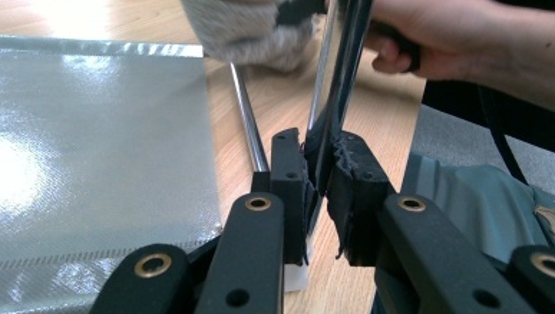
Tell me: pixel (310, 181) or pixel (277, 212), which is nearer the camera? Answer in JSON.

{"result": "pixel (277, 212)"}

Tell me: the thin chrome frame rod @ (339, 66) or pixel (32, 303), which is nearer the camera? Answer in JSON.

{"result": "thin chrome frame rod @ (339, 66)"}

Tell me: pixel (382, 101) or pixel (406, 248), which is nearer the camera? Answer in JSON.

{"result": "pixel (406, 248)"}

